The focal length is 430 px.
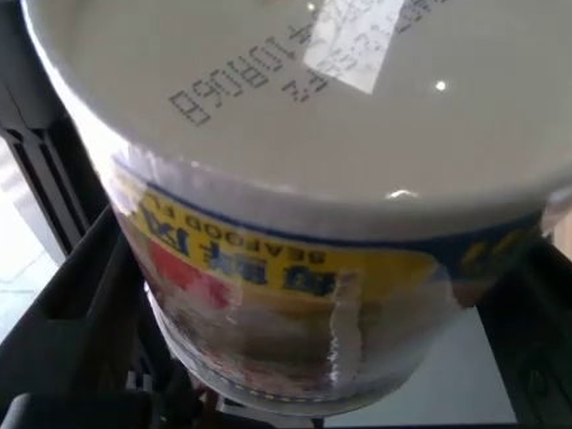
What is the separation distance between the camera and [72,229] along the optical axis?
28.9cm

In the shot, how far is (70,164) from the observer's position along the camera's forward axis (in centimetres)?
26.1

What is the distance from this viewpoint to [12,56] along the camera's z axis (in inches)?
8.18

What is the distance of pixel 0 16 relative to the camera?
19.4 cm

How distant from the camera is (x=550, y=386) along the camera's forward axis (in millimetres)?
82

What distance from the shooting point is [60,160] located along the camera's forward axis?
0.837 ft
